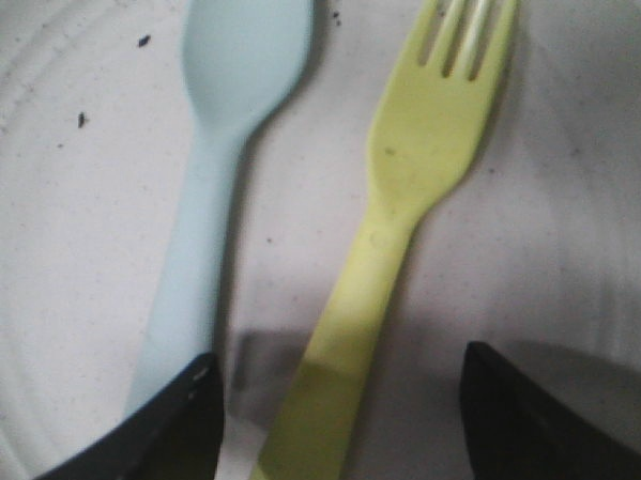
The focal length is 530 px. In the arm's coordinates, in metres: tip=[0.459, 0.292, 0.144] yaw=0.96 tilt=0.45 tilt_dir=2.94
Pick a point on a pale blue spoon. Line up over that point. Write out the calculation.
Pale blue spoon: pixel (246, 47)
Where the gripper would land: (352, 388)
Gap right in the image ≈ -0.021 m
Gap up in the image ≈ 0.077 m
Image right, in the arm's axes = (cos(yaw), sin(yaw)) = (cos(0.96), sin(0.96)) = (0.574, 0.819)
Image up, in the arm's axes = (-sin(yaw), cos(yaw)) = (-0.819, 0.574)
Move = gap right × image right + gap up × image up = -0.021 × (0.574, 0.819) + 0.077 × (-0.819, 0.574) = (-0.075, 0.027) m
New position = tip + move = (0.459, 0.292) + (-0.075, 0.027) = (0.384, 0.319) m
Distance to move = √((-0.075)² + 0.027²) = 0.080 m
Lined up already (within 0.02 m)? 0.080 ≥ 0.02, so no
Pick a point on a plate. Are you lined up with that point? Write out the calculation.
Plate: pixel (550, 259)
Where the gripper would land: (352, 388)
Gap right in the image ≈ 0.043 m
Gap up in the image ≈ 0.027 m
Image right, in the arm's axes = (cos(yaw), sin(yaw)) = (cos(0.96), sin(0.96)) = (0.574, 0.819)
Image up, in the arm's axes = (-sin(yaw), cos(yaw)) = (-0.819, 0.574)
Move = gap right × image right + gap up × image up = 0.043 × (0.574, 0.819) + 0.027 × (-0.819, 0.574) = (0.003, 0.051) m
New position = tip + move = (0.459, 0.292) + (0.003, 0.051) = (0.462, 0.343) m
Distance to move = √(0.003² + 0.051²) = 0.051 m
Lined up (within 0.02 m)? 0.051 ≥ 0.02, so no
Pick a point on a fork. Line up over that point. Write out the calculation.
Fork: pixel (436, 102)
Where the gripper would land: (352, 388)
Gap right in the image ≈ 0.021 m
Gap up in the image ≈ 0.062 m
Image right, in the arm's axes = (cos(yaw), sin(yaw)) = (cos(0.96), sin(0.96)) = (0.574, 0.819)
Image up, in the arm's axes = (-sin(yaw), cos(yaw)) = (-0.819, 0.574)
Move = gap right × image right + gap up × image up = 0.021 × (0.574, 0.819) + 0.062 × (-0.819, 0.574) = (-0.039, 0.053) m
New position = tip + move = (0.459, 0.292) + (-0.039, 0.053) = (0.420, 0.345) m
Distance to move = √((-0.039)² + 0.053²) = 0.066 m
Lined up already (within 0.02 m)? 0.066 ≥ 0.02, so no
